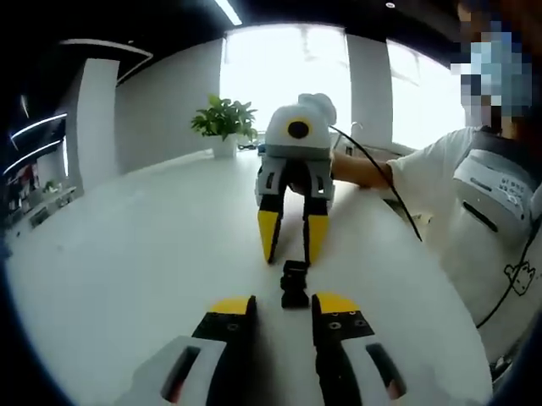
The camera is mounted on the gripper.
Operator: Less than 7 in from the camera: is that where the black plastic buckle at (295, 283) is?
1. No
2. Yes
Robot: 2
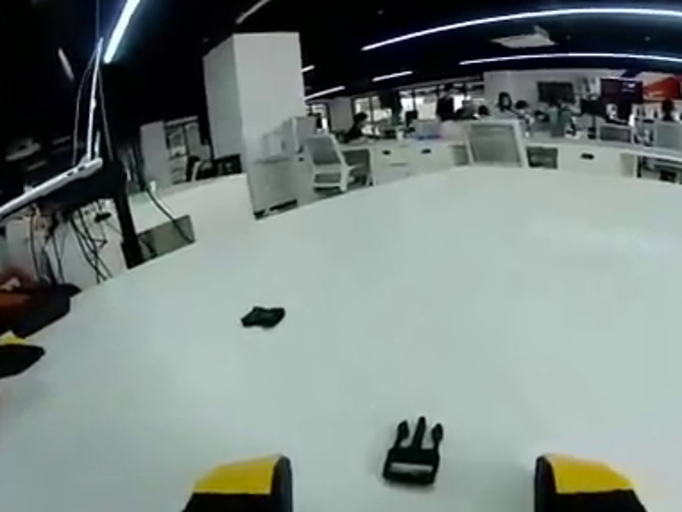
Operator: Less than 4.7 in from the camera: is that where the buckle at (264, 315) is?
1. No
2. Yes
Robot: 1
